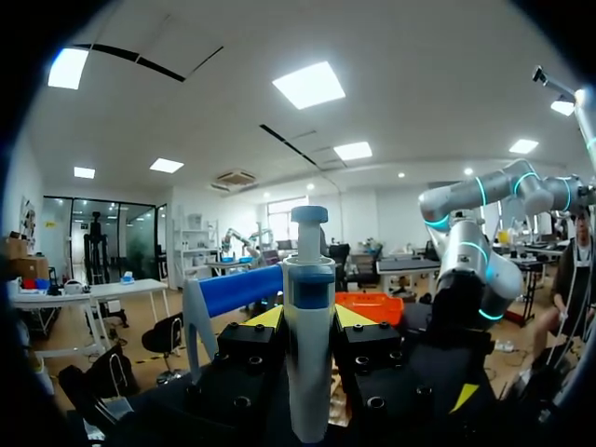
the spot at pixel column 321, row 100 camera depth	181.8 cm
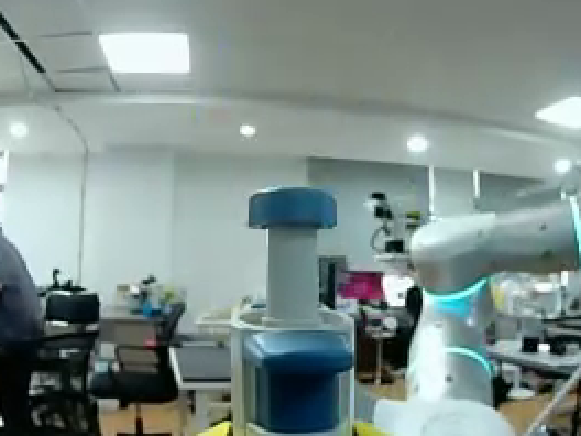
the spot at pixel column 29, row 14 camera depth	228.5 cm
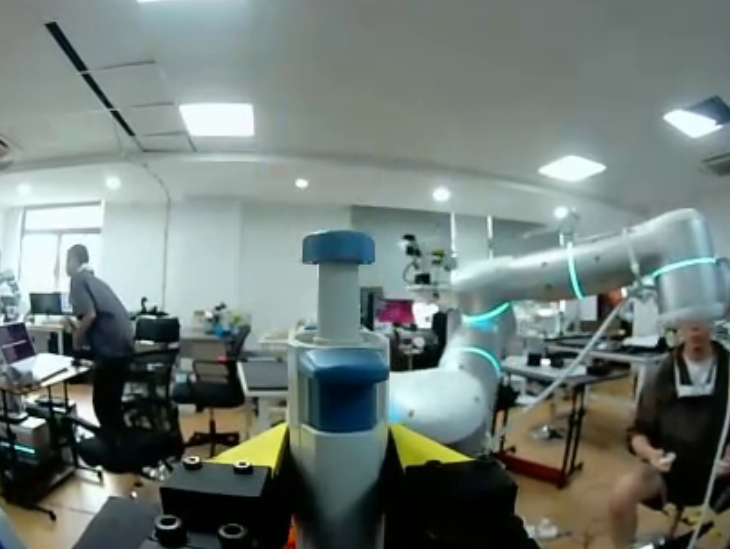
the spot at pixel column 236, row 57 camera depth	203.5 cm
